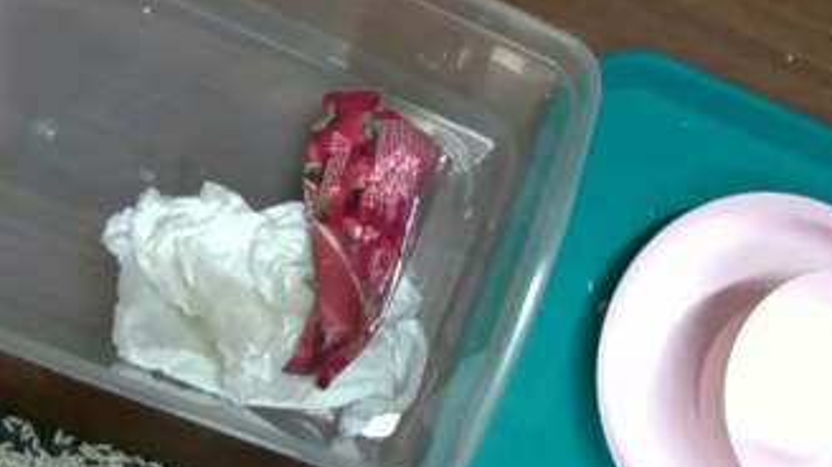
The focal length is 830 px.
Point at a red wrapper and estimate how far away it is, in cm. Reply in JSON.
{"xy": [371, 153], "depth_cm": 36.0}
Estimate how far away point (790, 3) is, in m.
0.44
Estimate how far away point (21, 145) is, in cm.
37.6
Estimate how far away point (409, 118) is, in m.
0.40
